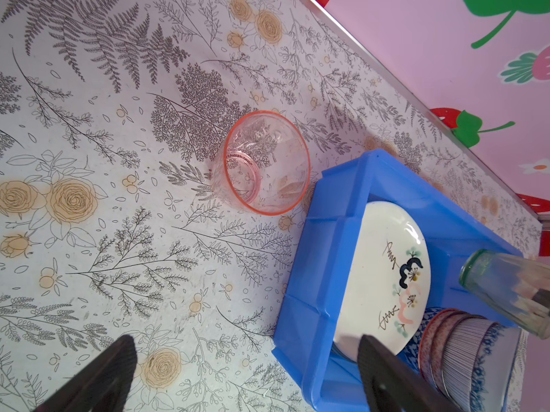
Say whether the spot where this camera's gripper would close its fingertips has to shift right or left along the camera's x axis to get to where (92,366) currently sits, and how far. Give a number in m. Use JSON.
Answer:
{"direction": "left", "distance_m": 0.049}

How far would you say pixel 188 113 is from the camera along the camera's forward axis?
0.841 feet

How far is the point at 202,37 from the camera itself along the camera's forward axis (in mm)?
269

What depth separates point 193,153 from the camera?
0.26 m

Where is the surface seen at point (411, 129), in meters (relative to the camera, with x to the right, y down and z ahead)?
(0.241, -0.128, 0.452)

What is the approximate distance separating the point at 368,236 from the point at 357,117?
0.583 feet

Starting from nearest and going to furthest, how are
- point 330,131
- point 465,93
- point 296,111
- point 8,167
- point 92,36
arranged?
point 8,167
point 92,36
point 296,111
point 330,131
point 465,93

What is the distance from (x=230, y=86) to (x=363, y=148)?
0.23 metres

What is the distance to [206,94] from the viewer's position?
268 millimetres

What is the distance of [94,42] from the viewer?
0.704 ft

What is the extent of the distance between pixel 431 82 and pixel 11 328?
65.5 cm

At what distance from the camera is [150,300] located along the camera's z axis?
226 millimetres

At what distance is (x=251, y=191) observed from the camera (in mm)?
287

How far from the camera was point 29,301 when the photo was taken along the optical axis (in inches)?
6.97

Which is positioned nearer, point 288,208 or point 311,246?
point 288,208

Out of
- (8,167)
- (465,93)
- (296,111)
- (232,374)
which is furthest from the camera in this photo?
(465,93)

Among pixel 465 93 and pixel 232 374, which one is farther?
pixel 465 93

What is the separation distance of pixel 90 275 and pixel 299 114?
0.31m

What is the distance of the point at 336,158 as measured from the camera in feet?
1.19

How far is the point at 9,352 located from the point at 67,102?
8.45 inches

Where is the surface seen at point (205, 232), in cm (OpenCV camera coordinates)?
(-8.2, 3.0, 25.8)

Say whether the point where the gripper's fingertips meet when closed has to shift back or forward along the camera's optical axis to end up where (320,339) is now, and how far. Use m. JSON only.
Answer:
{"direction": "forward", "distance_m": 0.121}

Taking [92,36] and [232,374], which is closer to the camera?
[92,36]

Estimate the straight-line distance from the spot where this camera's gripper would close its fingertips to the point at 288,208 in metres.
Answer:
0.13

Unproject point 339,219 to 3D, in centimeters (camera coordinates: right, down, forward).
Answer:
(6.3, 1.3, 24.1)

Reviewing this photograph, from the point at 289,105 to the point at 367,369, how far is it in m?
0.30

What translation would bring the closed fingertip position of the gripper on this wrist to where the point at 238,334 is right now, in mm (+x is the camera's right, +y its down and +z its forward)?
(-34, 91, 180)
